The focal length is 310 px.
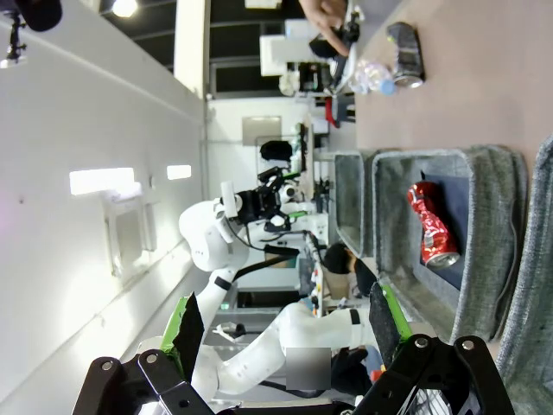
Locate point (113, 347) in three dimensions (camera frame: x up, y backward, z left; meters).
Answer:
(-1.146, -2.353, 1.400)

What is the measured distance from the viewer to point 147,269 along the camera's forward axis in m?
3.224

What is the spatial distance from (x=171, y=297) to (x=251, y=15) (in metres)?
5.188

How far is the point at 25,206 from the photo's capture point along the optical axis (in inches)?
59.63

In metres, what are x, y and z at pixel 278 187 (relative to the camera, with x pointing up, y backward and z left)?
(0.067, -0.735, -0.012)

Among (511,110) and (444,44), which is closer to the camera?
(511,110)

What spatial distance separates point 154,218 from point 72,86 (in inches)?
73.18

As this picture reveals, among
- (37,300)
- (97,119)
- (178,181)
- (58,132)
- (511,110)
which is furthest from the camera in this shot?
(178,181)

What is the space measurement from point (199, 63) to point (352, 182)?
201.28 inches

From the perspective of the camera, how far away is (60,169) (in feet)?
6.181

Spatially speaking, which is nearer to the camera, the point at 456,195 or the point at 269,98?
the point at 456,195

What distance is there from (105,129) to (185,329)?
2.905 m

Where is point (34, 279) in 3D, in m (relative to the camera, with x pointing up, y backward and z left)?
(-0.401, -1.556, 1.503)

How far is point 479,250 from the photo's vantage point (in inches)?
10.20

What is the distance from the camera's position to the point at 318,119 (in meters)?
4.502

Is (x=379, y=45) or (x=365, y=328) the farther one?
(x=365, y=328)

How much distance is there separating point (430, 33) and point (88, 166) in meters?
2.544

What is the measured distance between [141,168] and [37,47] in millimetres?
1865

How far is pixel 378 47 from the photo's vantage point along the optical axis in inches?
25.84

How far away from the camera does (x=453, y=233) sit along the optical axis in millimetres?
400

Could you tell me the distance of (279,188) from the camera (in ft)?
2.445

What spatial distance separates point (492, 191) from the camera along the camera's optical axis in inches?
9.86

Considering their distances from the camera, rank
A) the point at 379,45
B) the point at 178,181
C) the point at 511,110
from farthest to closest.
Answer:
the point at 178,181, the point at 379,45, the point at 511,110
